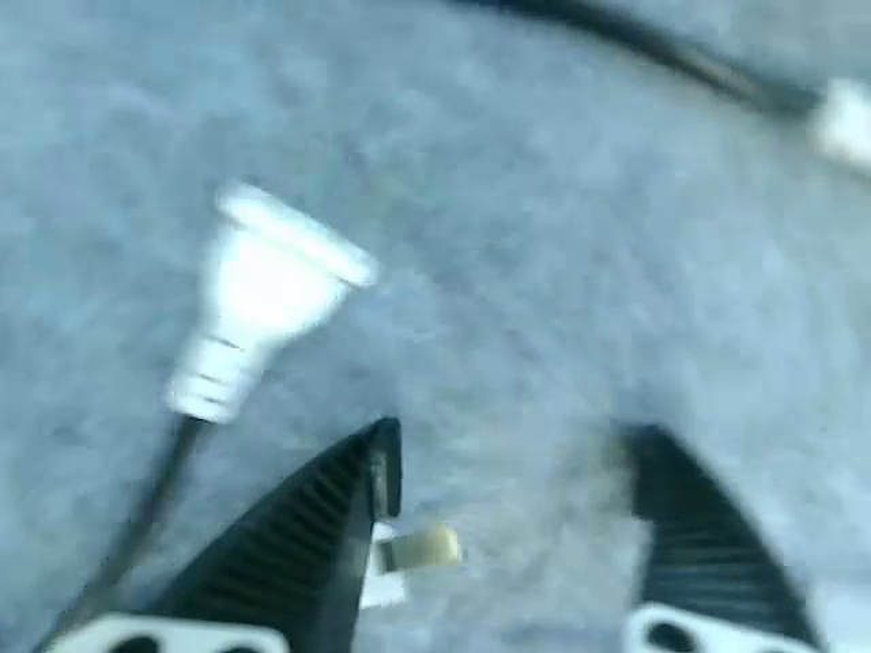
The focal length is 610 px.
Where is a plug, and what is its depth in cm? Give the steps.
Position in the image: (841, 114)
Opposite edges: (839, 79), (839, 161)
Apparent span = 161 - 79 = 82 px
Physical span: about 1.4 cm
Depth = focal length * physical span / apparent span = 610 * 1.4 / 82 = 10.4 cm
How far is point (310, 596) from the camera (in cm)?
8.3
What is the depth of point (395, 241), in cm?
11.1
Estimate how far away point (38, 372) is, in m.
0.112
